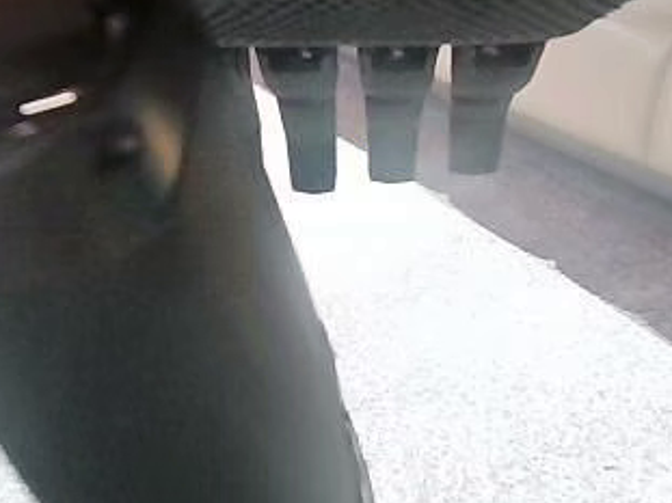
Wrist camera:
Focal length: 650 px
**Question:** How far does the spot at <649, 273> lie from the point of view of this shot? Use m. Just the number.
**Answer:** 0.655

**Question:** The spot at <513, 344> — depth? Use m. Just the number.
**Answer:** 0.591

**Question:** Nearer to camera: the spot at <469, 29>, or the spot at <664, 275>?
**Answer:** spot at <469, 29>

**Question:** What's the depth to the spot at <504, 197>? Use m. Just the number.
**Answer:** 0.804

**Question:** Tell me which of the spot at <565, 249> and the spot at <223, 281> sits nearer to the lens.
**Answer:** spot at <223, 281>

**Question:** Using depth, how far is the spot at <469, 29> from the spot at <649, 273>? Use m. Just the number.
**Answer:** 0.661

